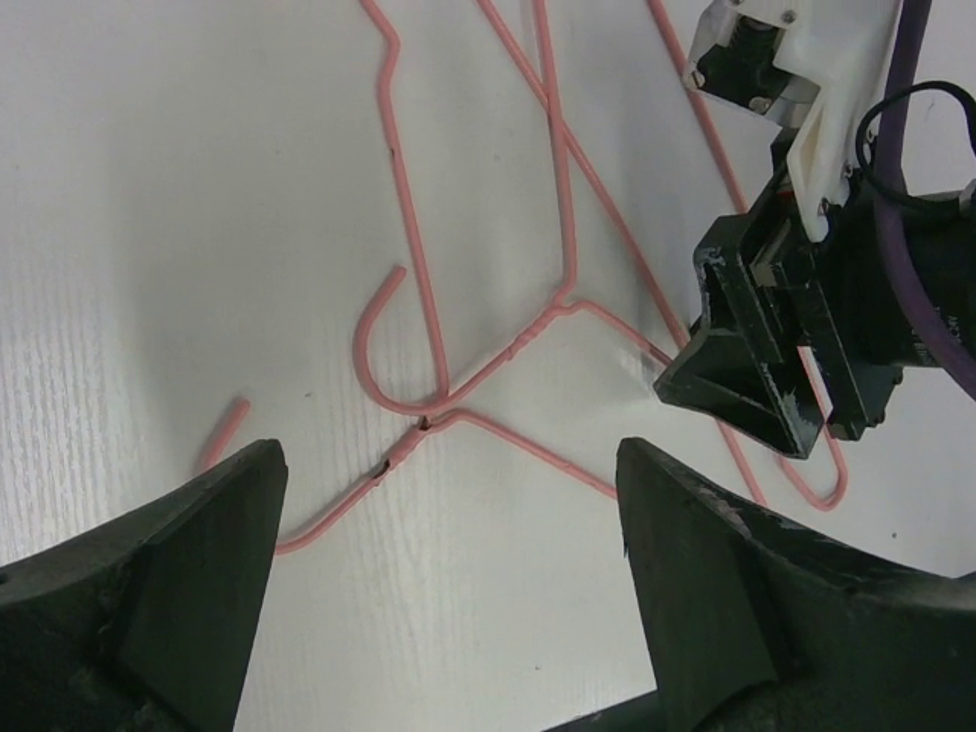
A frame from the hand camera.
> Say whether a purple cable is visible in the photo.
Yes, on the right side.
> Which way to the hook at pixel x=362, y=345 from the tool tip, left or right?
Left, as far as I can tell.
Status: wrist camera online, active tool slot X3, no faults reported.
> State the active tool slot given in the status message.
X3
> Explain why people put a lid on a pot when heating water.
A lid traps heat and steam, so the water boils sooner and less energy is wasted.
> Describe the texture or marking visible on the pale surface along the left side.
It has faint, fine streaks running roughly up and down, a bit like wood grain.
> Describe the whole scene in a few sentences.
Several thin pink cords or wires lie across a pale surface, some of them twisted together and some with bent ends. A black mechanical gripper with a white bracket reaches in from the right, with a purple cable running over it. Two dark gripper fingers show at the bottom corners.
> Robot, how far forward along the gripper's axis is the hook at pixel x=362, y=345 from your fingertips?
9.6 centimetres forward.
